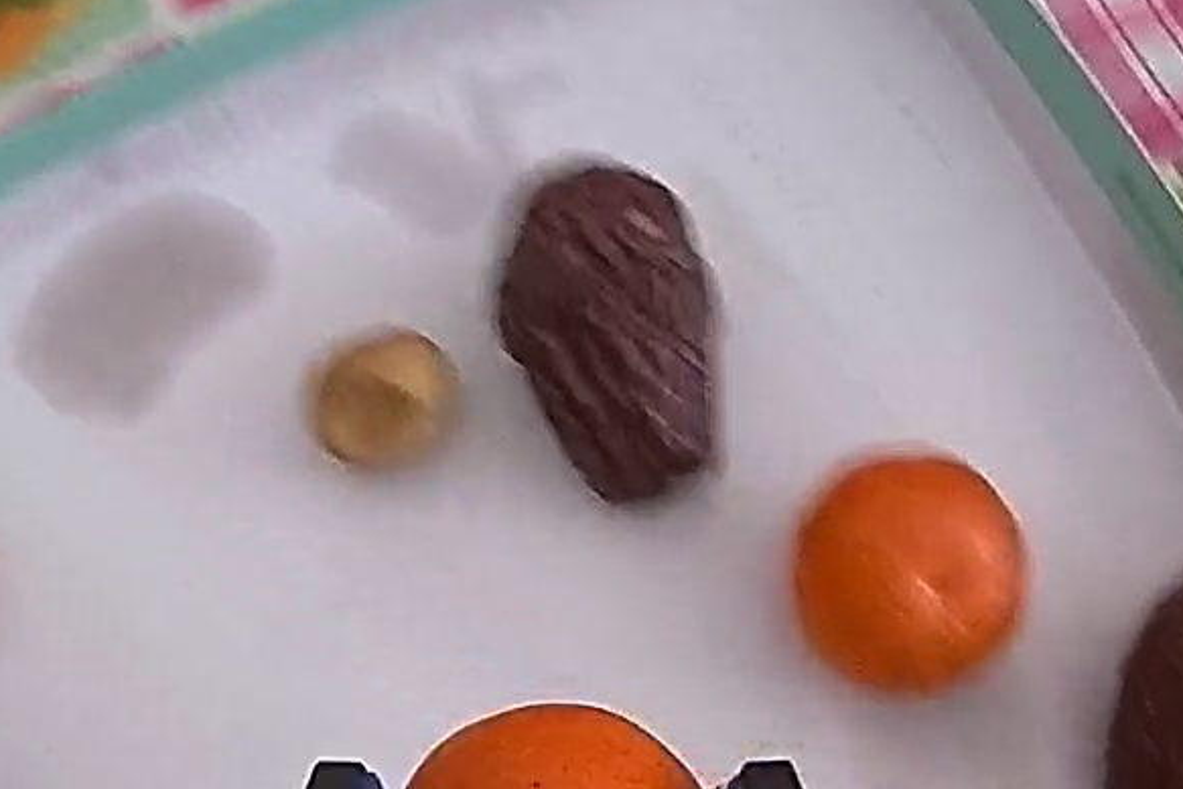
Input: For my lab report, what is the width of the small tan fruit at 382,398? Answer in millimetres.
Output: 25 millimeters.
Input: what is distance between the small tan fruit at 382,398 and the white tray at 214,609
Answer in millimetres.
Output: 50 millimeters.
